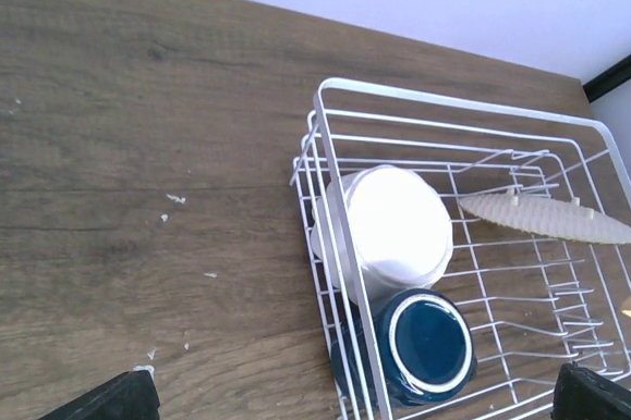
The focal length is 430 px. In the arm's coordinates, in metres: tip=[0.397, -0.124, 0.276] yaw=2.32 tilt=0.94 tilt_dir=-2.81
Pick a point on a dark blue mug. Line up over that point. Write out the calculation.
Dark blue mug: pixel (421, 331)
Going straight down, the gripper lands at: (183, 411)
Gap right in the picture ≈ 0.143 m
Gap up in the picture ≈ 0.053 m
Picture right, in the arm's axes = (cos(yaw), sin(yaw)) = (cos(2.32), sin(2.32)) = (-0.681, 0.732)
Picture up, in the arm's axes = (-sin(yaw), cos(yaw)) = (-0.732, -0.681)
Move = gap right · picture right + gap up · picture up = 0.143 · (-0.681, 0.732) + 0.053 · (-0.732, -0.681) = (-0.136, 0.069) m
Goal = tip + move = (0.397, -0.124) + (-0.136, 0.069) = (0.261, -0.055) m
Length of the move = √((-0.136)² + 0.069²) = 0.153 m
Lined up before moving (within 0.02 m)? 0.153 ≥ 0.02, so no
